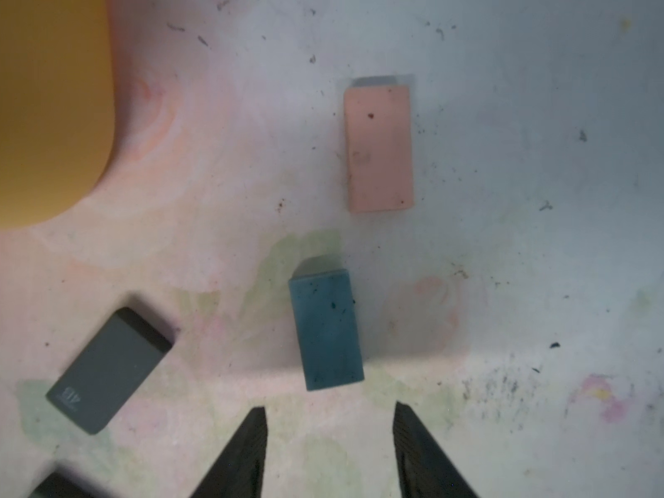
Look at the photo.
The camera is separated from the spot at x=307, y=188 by 5 in.
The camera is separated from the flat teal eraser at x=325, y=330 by 4 in.
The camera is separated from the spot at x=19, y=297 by 4 in.
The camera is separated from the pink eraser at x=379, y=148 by 4 in.
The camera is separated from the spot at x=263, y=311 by 5 in.
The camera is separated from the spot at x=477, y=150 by 5 in.
